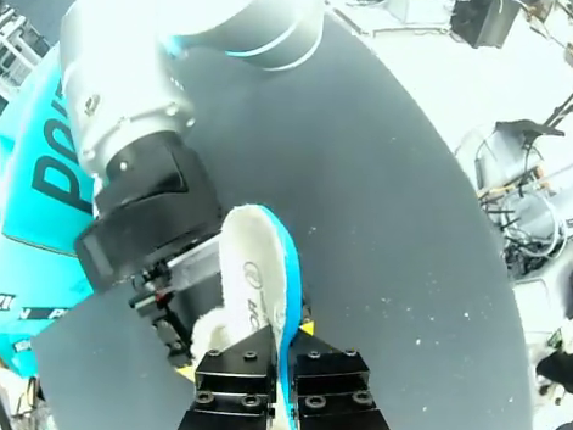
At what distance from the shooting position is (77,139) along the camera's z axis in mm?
124

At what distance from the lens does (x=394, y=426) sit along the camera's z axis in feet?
0.490

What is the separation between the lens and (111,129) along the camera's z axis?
12.4 centimetres

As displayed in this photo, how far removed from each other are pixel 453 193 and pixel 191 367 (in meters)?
0.275

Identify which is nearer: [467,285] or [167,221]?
[167,221]

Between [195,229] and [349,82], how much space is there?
242 mm

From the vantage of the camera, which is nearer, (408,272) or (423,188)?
(408,272)

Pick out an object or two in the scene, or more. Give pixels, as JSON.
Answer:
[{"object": "insole", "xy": [252, 284]}]

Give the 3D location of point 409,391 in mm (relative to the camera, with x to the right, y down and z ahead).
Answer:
(105, 144, 159)

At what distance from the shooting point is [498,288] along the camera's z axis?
0.565ft

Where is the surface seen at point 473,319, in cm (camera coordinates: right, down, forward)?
(16.7, 8.8, 16.9)

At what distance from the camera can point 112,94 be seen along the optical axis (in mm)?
121

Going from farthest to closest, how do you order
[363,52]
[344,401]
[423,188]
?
[363,52] → [423,188] → [344,401]

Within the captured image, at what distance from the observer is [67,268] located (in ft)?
0.542

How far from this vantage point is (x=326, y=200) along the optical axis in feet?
0.732

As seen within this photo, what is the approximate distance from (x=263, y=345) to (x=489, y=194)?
994 mm

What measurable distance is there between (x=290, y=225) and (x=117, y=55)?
0.638 feet

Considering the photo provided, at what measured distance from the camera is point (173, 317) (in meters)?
0.180
